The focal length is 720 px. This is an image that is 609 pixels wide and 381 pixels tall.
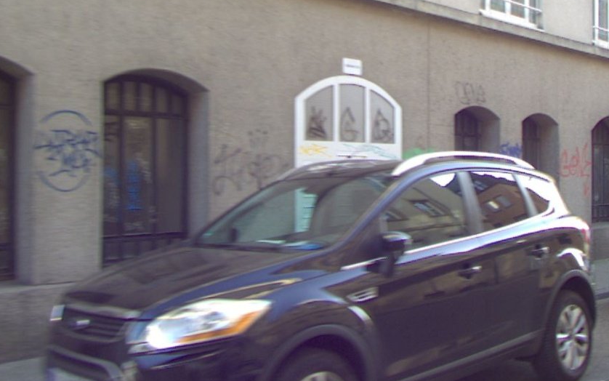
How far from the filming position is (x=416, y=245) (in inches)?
166

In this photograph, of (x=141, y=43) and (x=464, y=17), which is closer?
(x=141, y=43)

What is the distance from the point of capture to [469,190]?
478 cm

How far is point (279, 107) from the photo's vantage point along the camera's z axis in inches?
299

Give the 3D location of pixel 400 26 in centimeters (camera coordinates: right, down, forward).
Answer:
(120, -196, 887)

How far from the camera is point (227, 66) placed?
281 inches

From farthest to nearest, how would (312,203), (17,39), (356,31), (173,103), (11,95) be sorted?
1. (356,31)
2. (173,103)
3. (11,95)
4. (17,39)
5. (312,203)

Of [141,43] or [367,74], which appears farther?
[367,74]

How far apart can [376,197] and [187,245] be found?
129 centimetres

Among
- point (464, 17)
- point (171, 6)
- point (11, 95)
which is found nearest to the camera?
point (11, 95)

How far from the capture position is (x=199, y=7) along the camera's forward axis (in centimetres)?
691

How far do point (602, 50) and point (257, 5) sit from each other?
24.3 ft

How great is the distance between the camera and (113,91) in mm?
6746

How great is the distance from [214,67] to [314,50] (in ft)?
4.47

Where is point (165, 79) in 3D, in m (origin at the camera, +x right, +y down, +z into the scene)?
(-1.36, -1.05, 7.07)

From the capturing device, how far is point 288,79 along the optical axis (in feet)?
25.1

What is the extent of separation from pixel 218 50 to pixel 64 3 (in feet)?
5.15

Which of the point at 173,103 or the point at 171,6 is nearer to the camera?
the point at 171,6

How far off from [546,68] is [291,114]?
5.37 metres

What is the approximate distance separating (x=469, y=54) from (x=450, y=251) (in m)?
6.05

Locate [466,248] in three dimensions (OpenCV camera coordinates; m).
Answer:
(1.03, 0.35, 4.54)

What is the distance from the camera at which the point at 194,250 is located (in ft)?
14.5

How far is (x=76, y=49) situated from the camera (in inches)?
240
